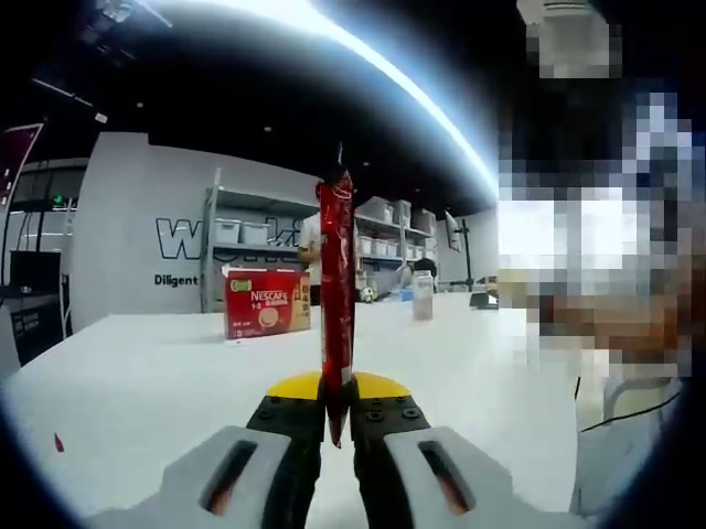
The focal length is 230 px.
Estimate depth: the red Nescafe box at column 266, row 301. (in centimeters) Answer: 56.9cm.
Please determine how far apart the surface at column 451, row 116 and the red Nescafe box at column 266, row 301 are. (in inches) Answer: 117.6in.
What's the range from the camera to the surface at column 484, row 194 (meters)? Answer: 4.415m.
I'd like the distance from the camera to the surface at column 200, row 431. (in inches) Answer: 5.7in.
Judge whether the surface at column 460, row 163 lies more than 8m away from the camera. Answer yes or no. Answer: No.
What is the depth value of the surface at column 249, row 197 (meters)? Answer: 2.292m.
